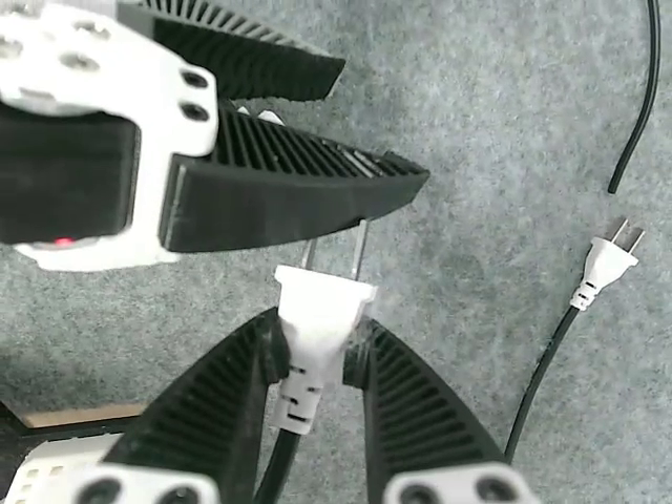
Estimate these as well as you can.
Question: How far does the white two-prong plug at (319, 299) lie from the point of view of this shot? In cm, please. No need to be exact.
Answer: 12 centimeters

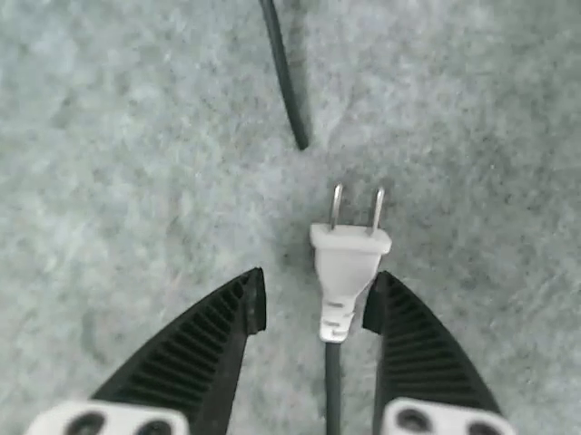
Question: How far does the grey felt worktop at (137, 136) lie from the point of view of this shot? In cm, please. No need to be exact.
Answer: 13 centimeters

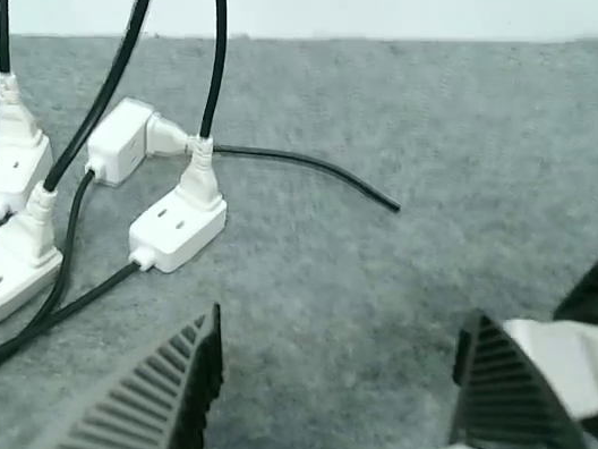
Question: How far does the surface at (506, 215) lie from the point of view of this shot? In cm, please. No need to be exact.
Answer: 28 centimeters

